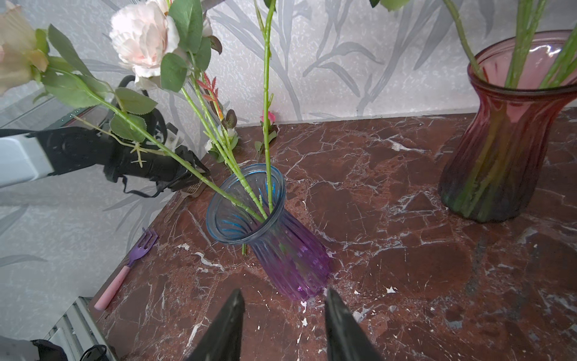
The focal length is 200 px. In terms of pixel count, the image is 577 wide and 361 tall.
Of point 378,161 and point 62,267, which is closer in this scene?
point 378,161

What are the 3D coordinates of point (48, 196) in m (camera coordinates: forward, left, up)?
(0.531, 0.610, -0.035)

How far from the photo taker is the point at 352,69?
0.53 metres

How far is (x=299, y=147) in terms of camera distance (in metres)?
0.61

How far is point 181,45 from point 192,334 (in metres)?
0.45

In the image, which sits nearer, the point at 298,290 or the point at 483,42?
the point at 298,290

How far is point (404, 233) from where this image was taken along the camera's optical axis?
1.150 ft

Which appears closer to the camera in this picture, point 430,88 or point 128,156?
point 128,156

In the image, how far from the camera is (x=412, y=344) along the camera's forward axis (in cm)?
26.6

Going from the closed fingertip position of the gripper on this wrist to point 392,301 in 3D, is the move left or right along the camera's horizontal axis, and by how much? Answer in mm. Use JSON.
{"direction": "right", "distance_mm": 167}

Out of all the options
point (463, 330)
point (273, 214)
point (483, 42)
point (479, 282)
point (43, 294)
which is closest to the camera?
point (273, 214)

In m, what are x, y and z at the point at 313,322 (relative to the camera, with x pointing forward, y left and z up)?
(0.326, -0.053, -0.211)

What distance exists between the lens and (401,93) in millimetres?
516

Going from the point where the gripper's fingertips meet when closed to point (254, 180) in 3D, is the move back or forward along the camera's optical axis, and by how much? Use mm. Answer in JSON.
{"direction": "forward", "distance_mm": 170}

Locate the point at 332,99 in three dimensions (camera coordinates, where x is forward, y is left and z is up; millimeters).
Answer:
(615, -157, 235)

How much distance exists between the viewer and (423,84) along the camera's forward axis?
1.580ft

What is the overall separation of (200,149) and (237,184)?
0.69 m

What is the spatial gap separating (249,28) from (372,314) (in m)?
0.68

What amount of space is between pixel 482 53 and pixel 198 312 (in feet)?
1.90

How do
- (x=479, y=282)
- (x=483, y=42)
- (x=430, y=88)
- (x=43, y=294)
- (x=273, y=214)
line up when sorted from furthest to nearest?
1. (x=43, y=294)
2. (x=430, y=88)
3. (x=483, y=42)
4. (x=479, y=282)
5. (x=273, y=214)

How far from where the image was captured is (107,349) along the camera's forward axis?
0.45 meters

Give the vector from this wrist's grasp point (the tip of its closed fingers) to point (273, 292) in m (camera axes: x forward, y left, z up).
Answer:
(0.285, 0.013, -0.143)

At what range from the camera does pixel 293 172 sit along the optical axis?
552 mm

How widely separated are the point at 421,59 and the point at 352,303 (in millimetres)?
495

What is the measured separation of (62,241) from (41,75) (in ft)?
1.92

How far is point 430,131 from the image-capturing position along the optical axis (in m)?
0.46

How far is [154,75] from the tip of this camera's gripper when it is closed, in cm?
21.8
